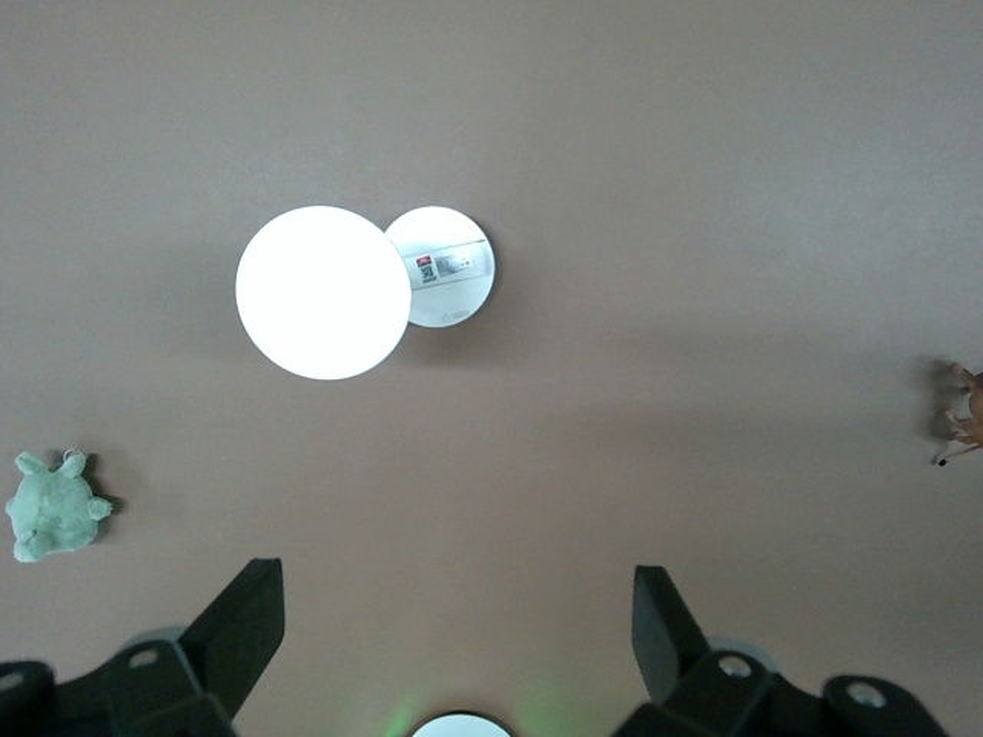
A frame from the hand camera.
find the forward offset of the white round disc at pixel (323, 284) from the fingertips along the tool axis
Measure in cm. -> Approximately 24.6 centimeters
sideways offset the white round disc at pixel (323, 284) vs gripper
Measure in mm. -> Left: 107 millimeters
